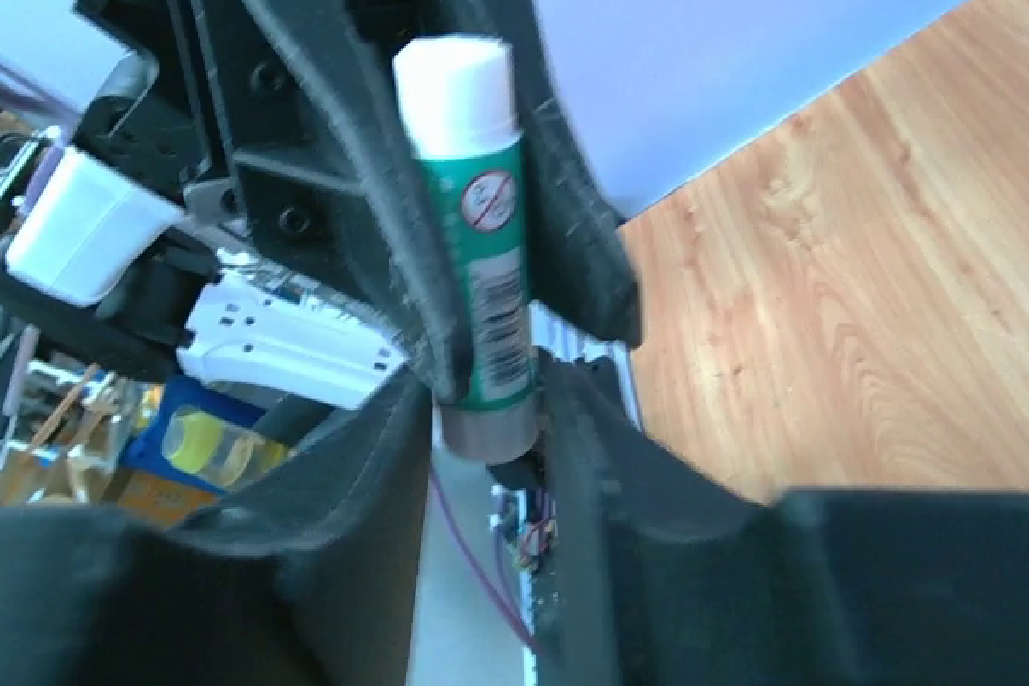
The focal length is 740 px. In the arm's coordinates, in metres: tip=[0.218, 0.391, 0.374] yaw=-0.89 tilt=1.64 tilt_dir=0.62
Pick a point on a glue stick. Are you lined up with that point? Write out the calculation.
Glue stick: at (488, 272)
Spot straight below the gripper: (461, 372)
Error right in the picture ≈ 0.028 m
Error up in the picture ≈ -0.007 m (measured parallel to the ground, though from here the point appears above the landing spot)
Picture right, in the arm's axes = (cos(yaw), sin(yaw)) = (cos(-0.89), sin(-0.89)) = (0.629, -0.777)
Picture up, in the arm's axes = (-sin(yaw), cos(yaw)) = (0.777, 0.629)
Move = error right * picture right + error up * picture up = 0.028 * (0.629, -0.777) + (-0.007) * (0.777, 0.629) = (0.012, -0.026) m
Goal = tip + move = (0.218, 0.391) + (0.012, -0.026) = (0.230, 0.365) m
Length of the move = sqrt(0.012^2 + (-0.026)^2) = 0.029 m
Lined up (within 0.02 m)? 0.029 >= 0.02, so no
